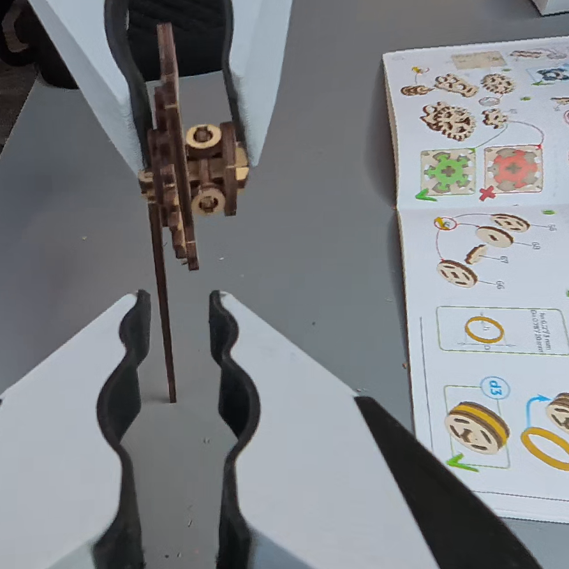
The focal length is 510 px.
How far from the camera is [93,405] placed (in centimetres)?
8.5

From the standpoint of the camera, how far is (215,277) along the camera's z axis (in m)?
0.26

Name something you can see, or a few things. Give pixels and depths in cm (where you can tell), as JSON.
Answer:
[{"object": "thin wooden plate", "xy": [164, 325]}, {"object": "assembly", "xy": [191, 173], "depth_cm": 13.5}]

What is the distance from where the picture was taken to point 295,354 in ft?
0.35

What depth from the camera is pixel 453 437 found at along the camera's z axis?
0.20 meters

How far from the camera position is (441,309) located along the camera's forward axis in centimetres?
24.1

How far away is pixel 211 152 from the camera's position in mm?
133

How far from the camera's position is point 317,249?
0.890ft
